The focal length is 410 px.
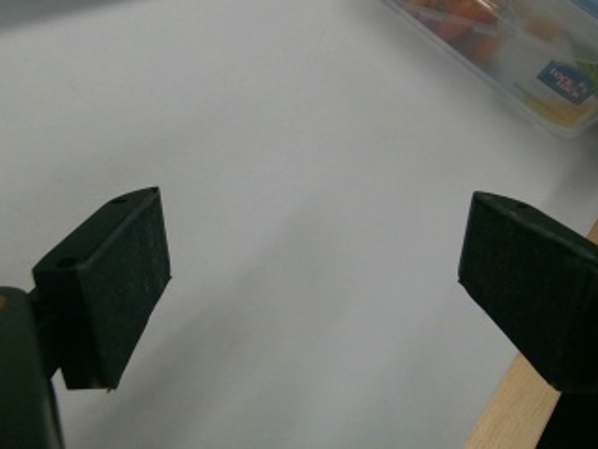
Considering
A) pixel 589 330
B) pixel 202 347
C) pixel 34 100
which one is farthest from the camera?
pixel 34 100

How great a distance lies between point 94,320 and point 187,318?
0.075m

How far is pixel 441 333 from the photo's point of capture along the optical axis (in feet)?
0.558

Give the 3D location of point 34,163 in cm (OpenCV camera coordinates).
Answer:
(-10.5, -2.4, 15.7)

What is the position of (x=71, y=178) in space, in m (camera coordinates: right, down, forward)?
(-0.090, -0.018, 0.158)

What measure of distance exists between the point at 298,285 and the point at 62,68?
14.9 centimetres

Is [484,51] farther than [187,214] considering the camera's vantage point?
Yes

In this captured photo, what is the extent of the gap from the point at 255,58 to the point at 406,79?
0.098 meters

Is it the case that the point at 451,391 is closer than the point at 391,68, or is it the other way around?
the point at 451,391

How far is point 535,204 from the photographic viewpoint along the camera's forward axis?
0.230 m

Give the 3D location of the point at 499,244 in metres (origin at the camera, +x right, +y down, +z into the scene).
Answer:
(0.047, 0.005, 0.095)

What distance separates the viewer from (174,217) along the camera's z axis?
16.2 cm

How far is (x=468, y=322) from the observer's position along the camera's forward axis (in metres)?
0.176

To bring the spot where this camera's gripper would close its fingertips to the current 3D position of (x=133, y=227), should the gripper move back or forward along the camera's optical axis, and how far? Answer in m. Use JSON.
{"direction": "back", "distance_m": 0.027}

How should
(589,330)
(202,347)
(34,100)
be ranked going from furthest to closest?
(34,100) → (202,347) → (589,330)

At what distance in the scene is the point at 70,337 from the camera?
0.230 ft

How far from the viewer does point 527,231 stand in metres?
0.088

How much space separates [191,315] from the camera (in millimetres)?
144

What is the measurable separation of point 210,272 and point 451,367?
10.3 centimetres

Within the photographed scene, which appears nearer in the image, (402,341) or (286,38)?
(402,341)

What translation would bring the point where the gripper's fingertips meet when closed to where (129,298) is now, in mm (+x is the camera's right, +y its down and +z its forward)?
(-42, 13, -29)

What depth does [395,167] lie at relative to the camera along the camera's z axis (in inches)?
8.42

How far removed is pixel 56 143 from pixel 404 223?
0.157m

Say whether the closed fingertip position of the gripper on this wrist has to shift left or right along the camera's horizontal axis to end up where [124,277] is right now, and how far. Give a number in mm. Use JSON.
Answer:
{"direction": "left", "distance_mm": 42}

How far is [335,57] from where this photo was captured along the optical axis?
250mm

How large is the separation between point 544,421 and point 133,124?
0.213 metres

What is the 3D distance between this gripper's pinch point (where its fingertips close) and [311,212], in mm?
72
